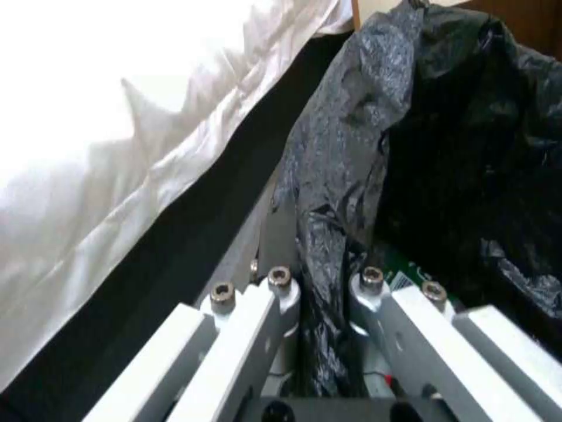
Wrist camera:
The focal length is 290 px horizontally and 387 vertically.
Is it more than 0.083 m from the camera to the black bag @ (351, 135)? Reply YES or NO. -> YES
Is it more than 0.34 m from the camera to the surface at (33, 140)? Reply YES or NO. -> NO
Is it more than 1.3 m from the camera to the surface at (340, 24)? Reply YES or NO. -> NO
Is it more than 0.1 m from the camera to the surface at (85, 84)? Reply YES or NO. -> YES
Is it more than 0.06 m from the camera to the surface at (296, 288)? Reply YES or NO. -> YES
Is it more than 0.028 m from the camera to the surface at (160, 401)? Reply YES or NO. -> YES
